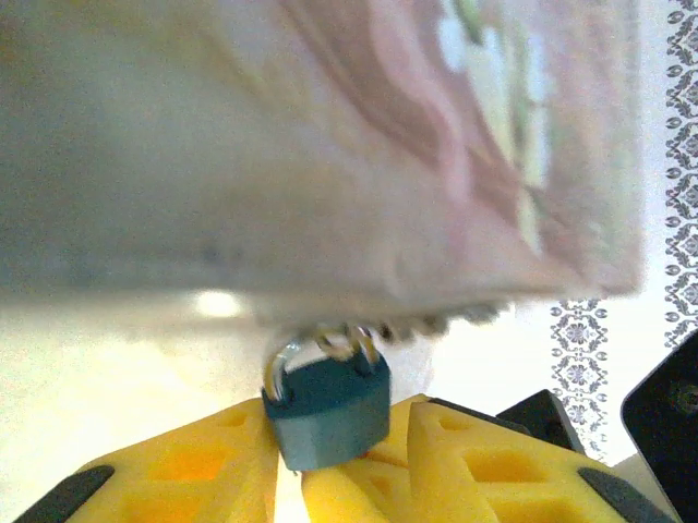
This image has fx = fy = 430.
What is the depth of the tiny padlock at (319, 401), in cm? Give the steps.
Physical size ≈ 2.4 cm
Opposite edges: (266, 411), (389, 389)
Apparent size = √((389 − 266)² + (411 − 389)²) = 125 px
Depth = focal length × physical size ÷ apparent size = 430 × 2.4 ÷ 125 = 8.3 cm
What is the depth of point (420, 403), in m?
0.087
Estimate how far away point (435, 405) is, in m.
0.086
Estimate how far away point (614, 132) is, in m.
0.541
